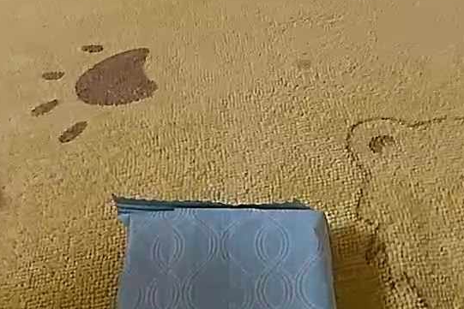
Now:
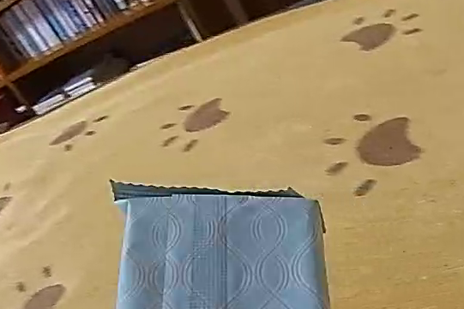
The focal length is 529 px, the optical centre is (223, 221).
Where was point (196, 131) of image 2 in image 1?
out of view
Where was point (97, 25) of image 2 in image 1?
out of view
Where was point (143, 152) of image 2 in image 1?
out of view
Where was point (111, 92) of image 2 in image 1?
out of view
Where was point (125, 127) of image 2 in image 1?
out of view
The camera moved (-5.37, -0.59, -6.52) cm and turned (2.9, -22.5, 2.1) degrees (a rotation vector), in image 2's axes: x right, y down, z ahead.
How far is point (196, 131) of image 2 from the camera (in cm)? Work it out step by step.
Same point in image 1: out of view, so can't triangulate
Depth by eye ≈ 40.1 cm
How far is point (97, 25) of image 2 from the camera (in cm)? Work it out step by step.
Same point in image 1: out of view, so can't triangulate
Depth by eye ≈ 167.4 cm
